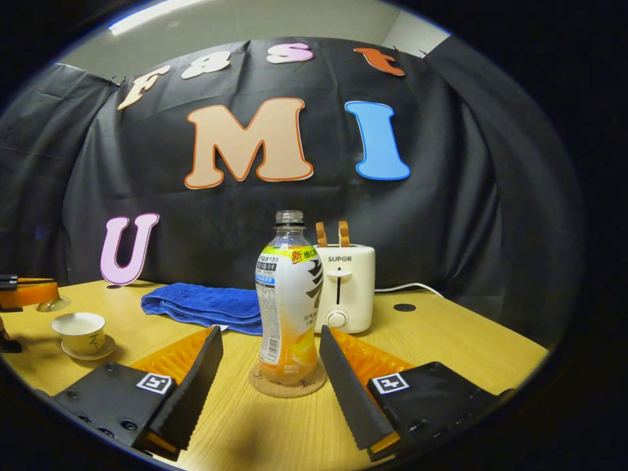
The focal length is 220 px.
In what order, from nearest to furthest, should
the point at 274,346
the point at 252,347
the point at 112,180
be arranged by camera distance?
the point at 274,346 < the point at 252,347 < the point at 112,180

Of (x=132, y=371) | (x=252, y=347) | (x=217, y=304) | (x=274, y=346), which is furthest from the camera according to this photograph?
(x=217, y=304)

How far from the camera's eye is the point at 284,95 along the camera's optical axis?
473 mm

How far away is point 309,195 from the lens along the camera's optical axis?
1.607 feet

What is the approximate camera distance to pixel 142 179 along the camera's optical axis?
469 mm

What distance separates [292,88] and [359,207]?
0.44m

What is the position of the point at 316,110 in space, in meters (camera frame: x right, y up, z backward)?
(0.024, 0.386, -0.479)

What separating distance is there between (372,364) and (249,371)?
0.15 m

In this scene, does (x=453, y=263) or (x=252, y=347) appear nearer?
(x=252, y=347)

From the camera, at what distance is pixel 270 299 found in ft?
0.46

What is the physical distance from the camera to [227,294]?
0.38 metres

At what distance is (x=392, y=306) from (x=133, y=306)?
1.744 ft

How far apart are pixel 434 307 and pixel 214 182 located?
1.960 ft

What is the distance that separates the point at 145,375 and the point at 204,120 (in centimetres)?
65.5

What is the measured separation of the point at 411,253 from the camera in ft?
1.61

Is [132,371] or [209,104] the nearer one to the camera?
[132,371]

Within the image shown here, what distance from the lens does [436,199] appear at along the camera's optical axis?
0.49 metres

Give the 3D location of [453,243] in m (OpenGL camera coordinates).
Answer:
(0.392, -0.019, -0.489)

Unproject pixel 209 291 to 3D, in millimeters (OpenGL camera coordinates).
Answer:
(-215, -134, -383)

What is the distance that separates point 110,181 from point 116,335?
0.59 m

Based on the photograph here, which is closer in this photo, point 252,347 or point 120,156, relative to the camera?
point 252,347

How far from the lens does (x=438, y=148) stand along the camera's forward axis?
483 mm

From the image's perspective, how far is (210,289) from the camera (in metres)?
0.40
